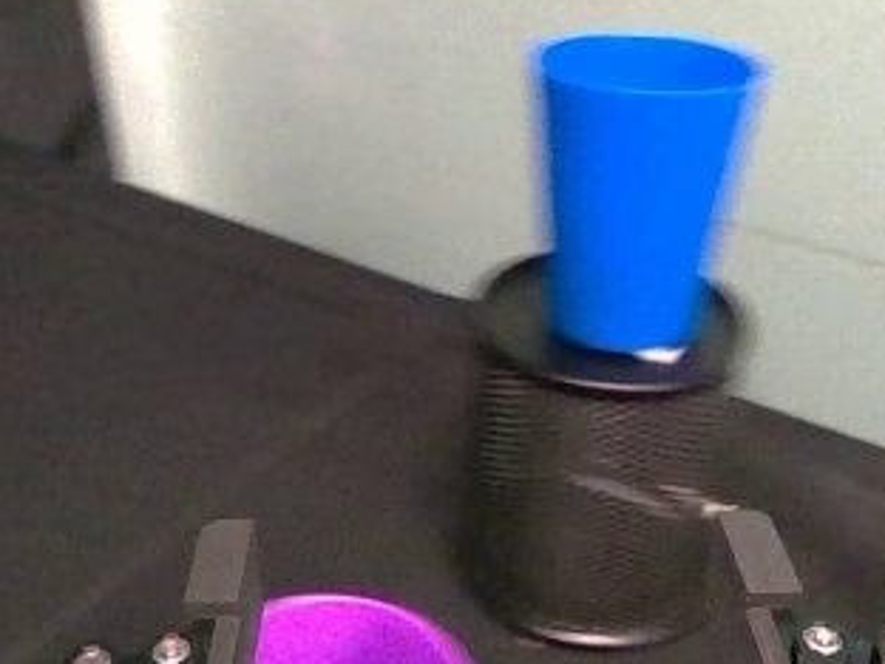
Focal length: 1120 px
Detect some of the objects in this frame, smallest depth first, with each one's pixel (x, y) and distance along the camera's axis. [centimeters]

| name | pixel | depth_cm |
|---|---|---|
| blue plastic cup | [645, 134] | 29.0 |
| black mesh pen holder | [585, 517] | 32.5 |

